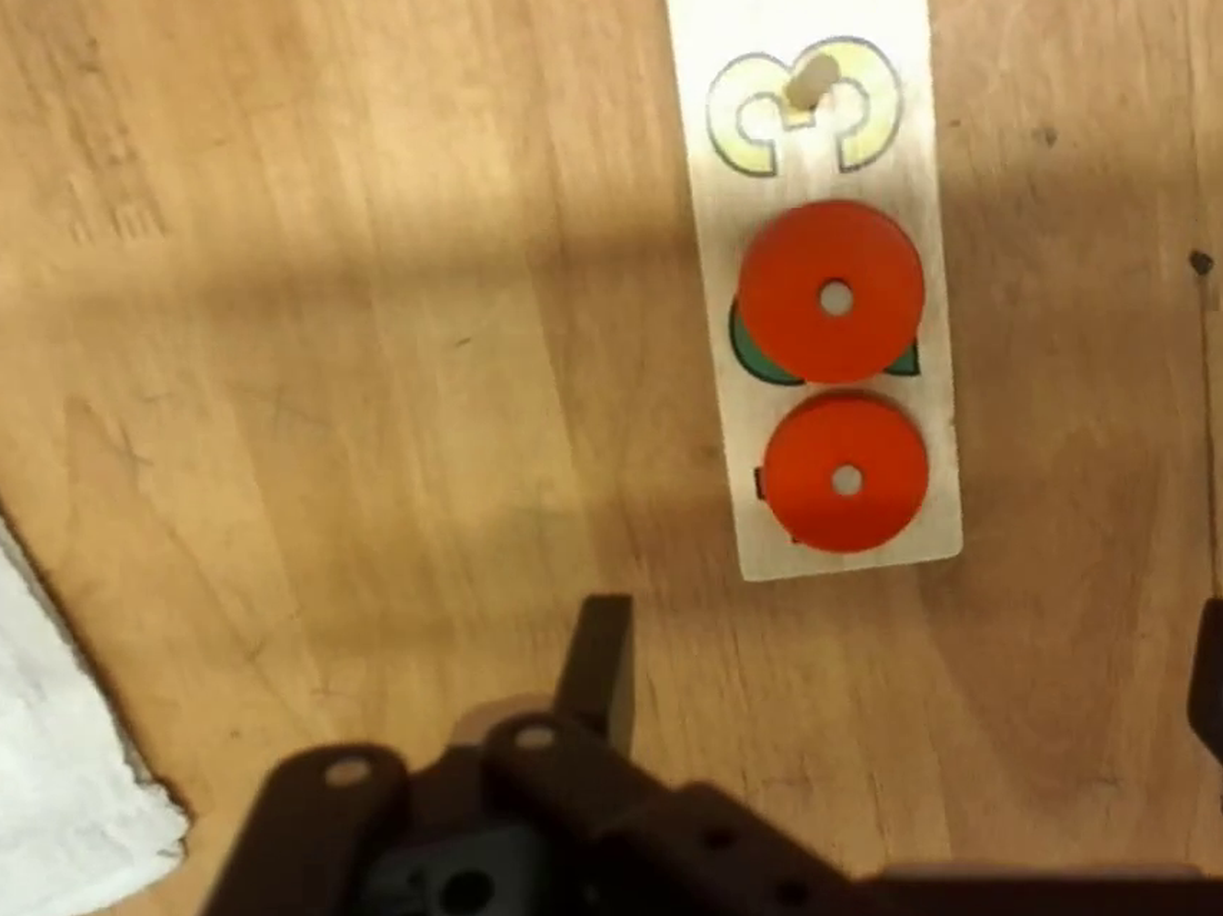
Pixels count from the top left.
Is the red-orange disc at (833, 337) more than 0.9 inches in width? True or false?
True.
